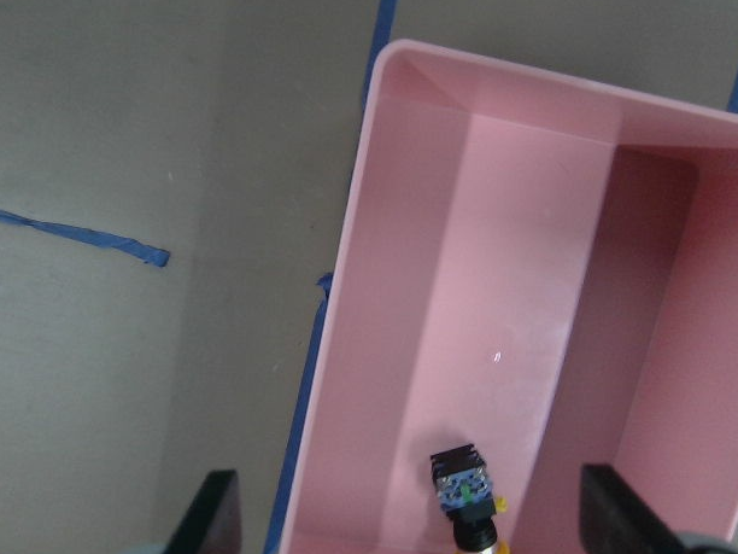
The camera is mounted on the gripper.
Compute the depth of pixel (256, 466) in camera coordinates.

0.376 m

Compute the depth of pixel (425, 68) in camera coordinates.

0.272 m

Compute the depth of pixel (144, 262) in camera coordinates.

0.347 m

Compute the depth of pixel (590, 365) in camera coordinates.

0.384 m

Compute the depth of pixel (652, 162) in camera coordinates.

0.361 m

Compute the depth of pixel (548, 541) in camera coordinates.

0.407 m

